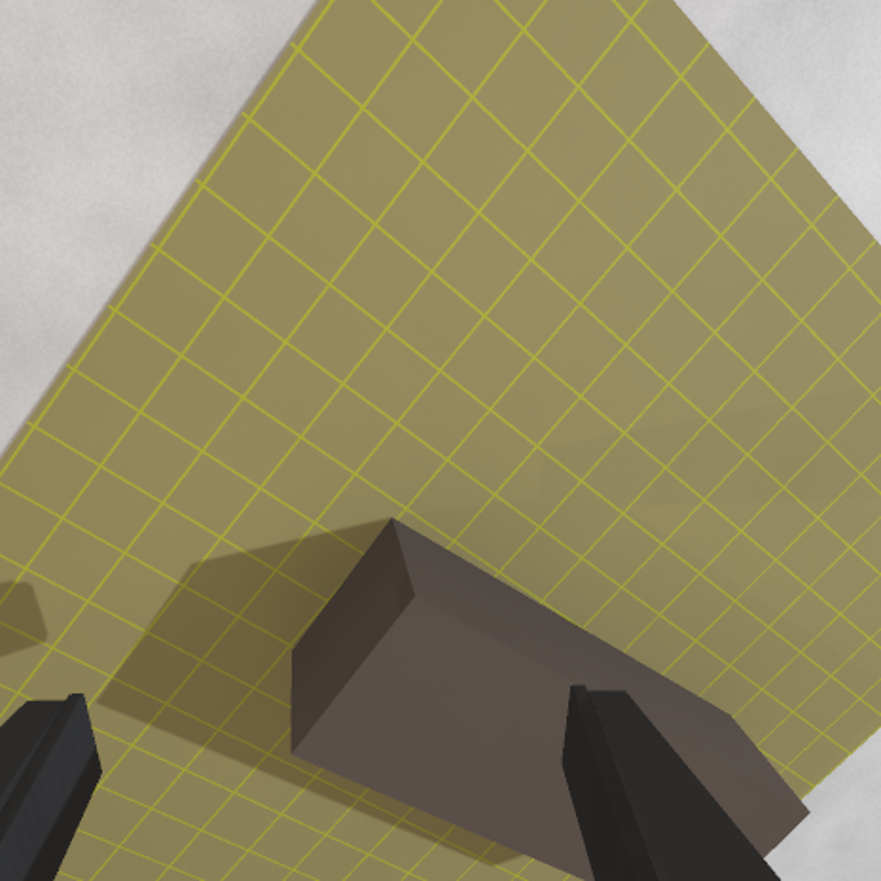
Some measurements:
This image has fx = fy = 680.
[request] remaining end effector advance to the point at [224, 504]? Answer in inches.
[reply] Approximately 3 in.
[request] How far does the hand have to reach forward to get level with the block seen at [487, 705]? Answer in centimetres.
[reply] Still 4 cm.
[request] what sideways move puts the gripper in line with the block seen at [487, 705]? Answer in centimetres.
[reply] Something like 3 cm right.
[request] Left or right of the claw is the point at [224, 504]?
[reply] Left, no doubt.
